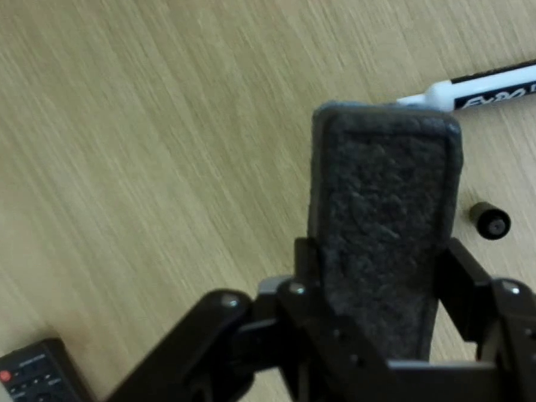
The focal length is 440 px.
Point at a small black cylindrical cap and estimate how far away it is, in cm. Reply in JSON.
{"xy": [491, 220], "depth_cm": 24.2}
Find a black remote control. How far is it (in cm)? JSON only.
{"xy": [36, 373], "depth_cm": 32.2}
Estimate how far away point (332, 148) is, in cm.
14.7
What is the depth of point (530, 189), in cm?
25.9
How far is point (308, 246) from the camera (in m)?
0.15
